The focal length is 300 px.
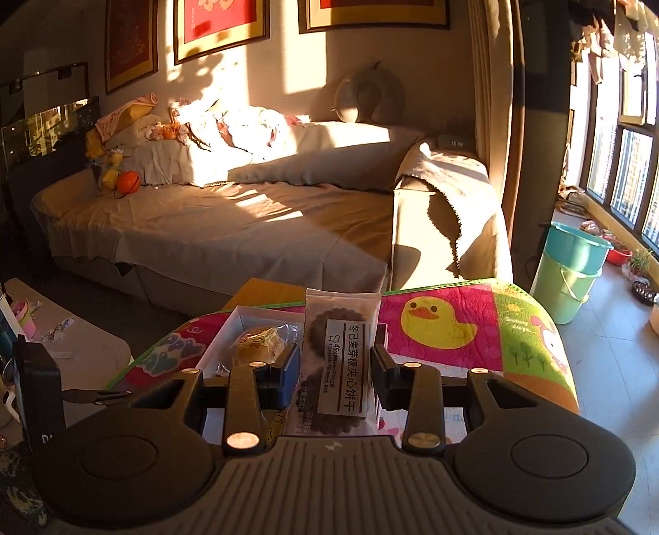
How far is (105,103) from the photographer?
5.628ft

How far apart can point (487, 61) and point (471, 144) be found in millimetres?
373

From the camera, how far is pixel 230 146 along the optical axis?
1385mm

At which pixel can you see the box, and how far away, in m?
(231,329), 0.369 m

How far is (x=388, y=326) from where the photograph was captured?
454 mm

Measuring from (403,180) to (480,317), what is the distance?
1.320 feet

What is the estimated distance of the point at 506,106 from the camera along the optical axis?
2.435ft

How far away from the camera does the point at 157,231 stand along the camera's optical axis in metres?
1.026

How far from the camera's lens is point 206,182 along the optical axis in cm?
153.6

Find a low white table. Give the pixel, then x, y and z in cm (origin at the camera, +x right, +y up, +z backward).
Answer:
(82, 350), at (-60.7, -17.9, -54.6)

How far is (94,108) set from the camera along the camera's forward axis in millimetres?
1688

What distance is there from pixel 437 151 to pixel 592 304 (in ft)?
4.178

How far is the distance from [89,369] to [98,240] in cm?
96.0

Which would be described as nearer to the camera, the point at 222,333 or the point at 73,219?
the point at 222,333

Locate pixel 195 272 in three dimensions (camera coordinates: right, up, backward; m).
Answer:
(-0.480, 0.016, -0.995)

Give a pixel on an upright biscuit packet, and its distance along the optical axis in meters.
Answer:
(340,362), 0.134 meters

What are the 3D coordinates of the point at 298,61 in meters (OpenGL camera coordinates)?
(-0.176, 1.102, -1.289)

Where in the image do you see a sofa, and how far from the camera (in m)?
(247,231), 0.949 m

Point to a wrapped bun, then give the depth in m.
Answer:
(255, 340), 0.331 m

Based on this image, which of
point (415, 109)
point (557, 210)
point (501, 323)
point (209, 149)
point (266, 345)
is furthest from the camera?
point (557, 210)

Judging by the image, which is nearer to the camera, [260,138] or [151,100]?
[260,138]

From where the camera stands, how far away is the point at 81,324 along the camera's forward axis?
0.620 m
